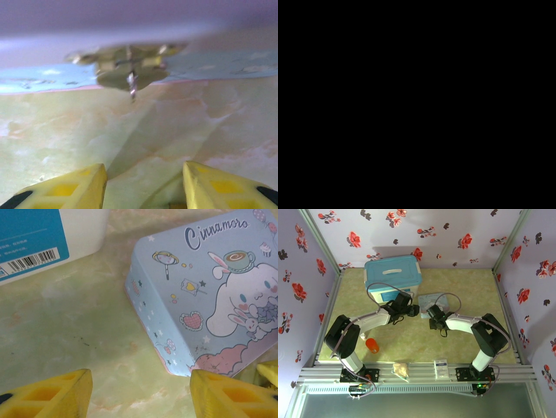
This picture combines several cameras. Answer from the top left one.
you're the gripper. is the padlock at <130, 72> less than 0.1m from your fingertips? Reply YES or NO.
YES.

